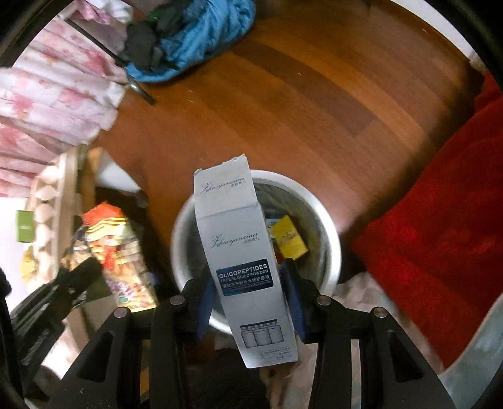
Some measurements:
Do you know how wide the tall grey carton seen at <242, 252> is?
roughly 0.034 m
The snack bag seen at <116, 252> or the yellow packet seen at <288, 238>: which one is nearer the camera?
the snack bag
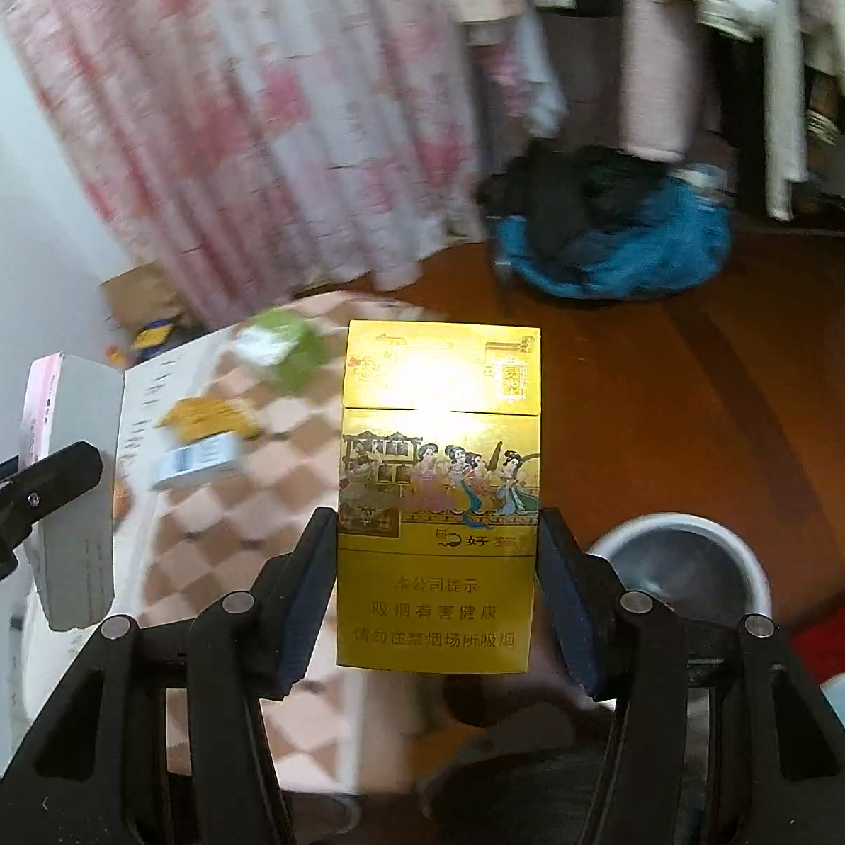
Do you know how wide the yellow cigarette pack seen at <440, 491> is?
roughly 0.053 m
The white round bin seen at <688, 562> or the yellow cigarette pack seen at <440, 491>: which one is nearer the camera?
the yellow cigarette pack
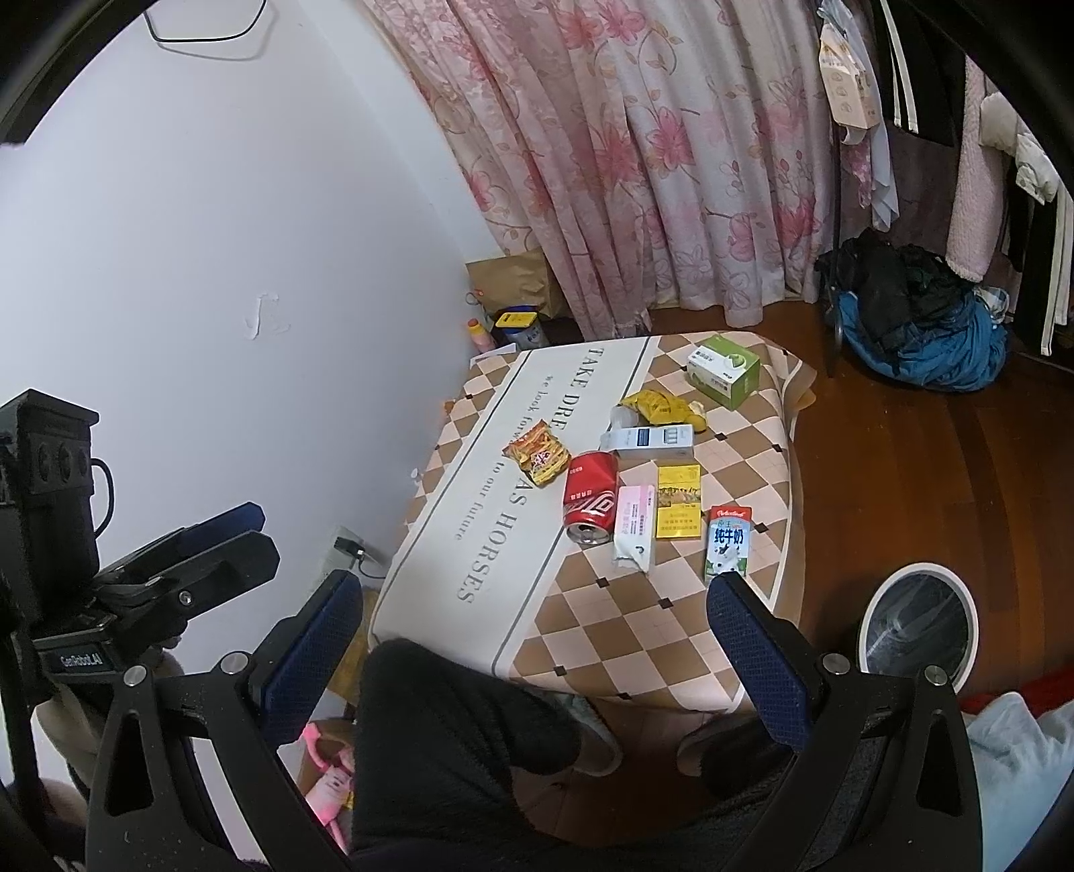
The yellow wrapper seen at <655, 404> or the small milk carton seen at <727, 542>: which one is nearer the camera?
the small milk carton
